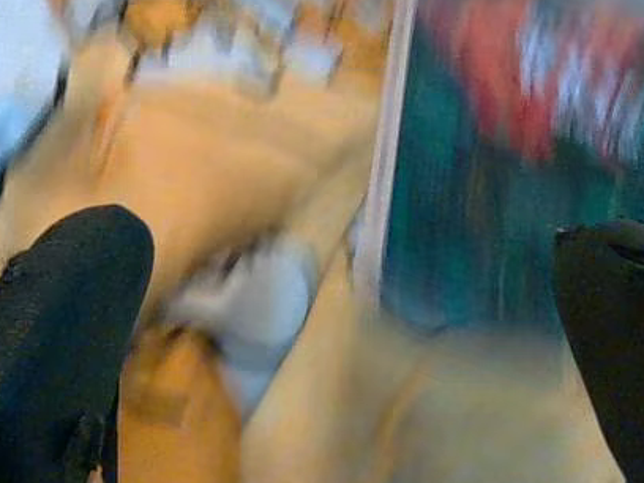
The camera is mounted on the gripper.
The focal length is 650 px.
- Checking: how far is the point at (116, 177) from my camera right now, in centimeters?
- 37 cm, roughly.
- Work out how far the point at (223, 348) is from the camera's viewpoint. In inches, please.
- The camera is 13 in from the point at (223, 348).
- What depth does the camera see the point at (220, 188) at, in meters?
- Around 0.38 m.
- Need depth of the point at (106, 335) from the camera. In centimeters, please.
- Roughly 8 cm.
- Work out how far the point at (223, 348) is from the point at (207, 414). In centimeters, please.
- 4 cm or so.
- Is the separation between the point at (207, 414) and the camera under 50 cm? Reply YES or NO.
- YES.
